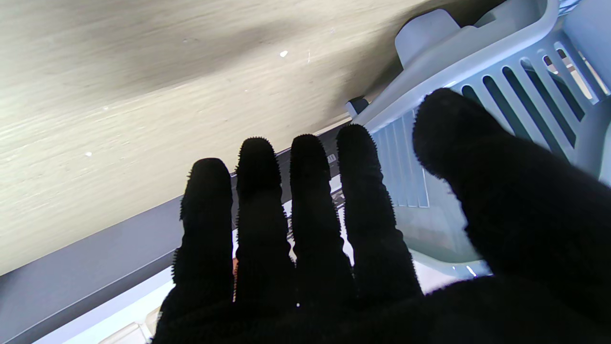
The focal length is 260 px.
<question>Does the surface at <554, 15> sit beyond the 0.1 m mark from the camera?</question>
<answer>Yes</answer>
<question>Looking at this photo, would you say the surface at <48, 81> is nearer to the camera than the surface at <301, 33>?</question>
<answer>Yes</answer>
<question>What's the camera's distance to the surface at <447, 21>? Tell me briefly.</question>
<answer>Roughly 0.220 m from the viewpoint.</answer>
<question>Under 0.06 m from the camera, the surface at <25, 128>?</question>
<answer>No</answer>
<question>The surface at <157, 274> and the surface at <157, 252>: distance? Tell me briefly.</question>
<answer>0.045 m</answer>
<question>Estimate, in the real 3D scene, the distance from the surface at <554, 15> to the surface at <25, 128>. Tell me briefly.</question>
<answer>Roughly 0.363 m in a straight line.</answer>
